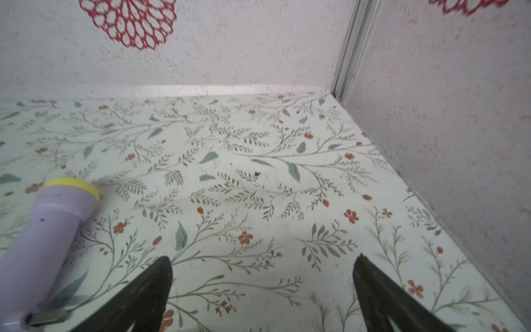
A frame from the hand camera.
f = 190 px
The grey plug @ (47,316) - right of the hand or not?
Nope.
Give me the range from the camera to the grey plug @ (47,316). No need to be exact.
About 15 centimetres.
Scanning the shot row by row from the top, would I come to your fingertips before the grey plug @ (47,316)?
Yep.
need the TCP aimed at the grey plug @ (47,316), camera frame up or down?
Down.
